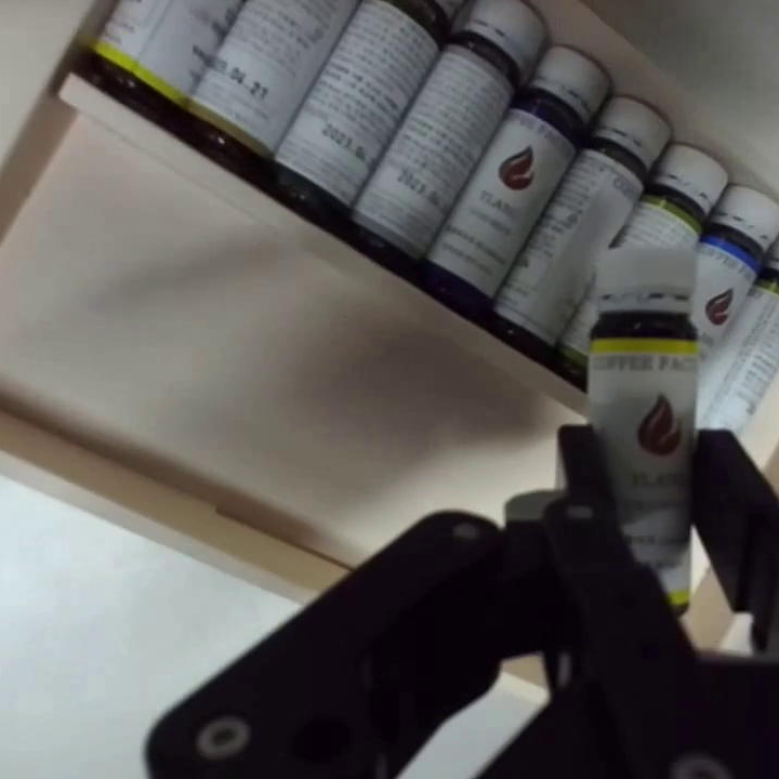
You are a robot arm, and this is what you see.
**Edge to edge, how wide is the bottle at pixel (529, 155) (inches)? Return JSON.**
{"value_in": 0.9}

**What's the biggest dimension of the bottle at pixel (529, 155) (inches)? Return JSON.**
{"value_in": 3.2}

